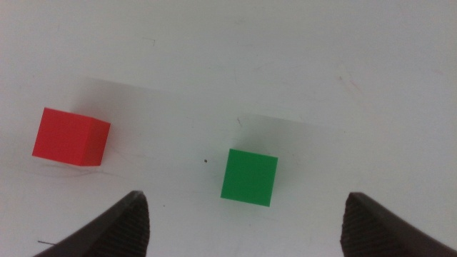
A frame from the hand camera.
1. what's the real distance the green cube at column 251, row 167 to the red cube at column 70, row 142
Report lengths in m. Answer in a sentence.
Between the green cube at column 251, row 167 and the red cube at column 70, row 142, the distance is 0.175 meters.
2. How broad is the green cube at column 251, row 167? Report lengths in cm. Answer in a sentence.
A gripper closing on the green cube at column 251, row 167 needs an opening of about 4.8 centimeters.
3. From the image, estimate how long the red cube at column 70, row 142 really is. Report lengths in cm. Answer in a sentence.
The longest side of the red cube at column 70, row 142 is approximately 7.2 centimeters.
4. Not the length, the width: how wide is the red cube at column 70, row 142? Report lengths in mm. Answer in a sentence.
To fit around the red cube at column 70, row 142, the fingers should spread 47 millimeters.
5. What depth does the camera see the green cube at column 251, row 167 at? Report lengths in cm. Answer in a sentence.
The green cube at column 251, row 167 lies at roughly 32.2 centimeters from the camera.
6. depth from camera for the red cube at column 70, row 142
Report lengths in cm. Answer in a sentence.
In this image, the depth of the red cube at column 70, row 142 is roughly 30.7 centimeters.
